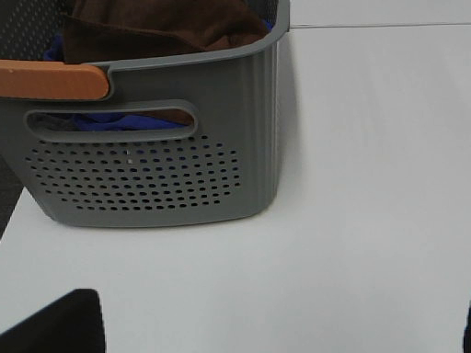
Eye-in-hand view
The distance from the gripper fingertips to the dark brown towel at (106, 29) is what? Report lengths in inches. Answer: 15.7 in
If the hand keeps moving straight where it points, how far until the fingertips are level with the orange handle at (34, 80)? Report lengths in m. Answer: 0.198 m
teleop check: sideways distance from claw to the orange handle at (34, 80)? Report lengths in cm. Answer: 15.5 cm left
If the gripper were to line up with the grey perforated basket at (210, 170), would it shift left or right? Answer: Left
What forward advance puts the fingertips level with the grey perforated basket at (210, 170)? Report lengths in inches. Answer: 10.5 in
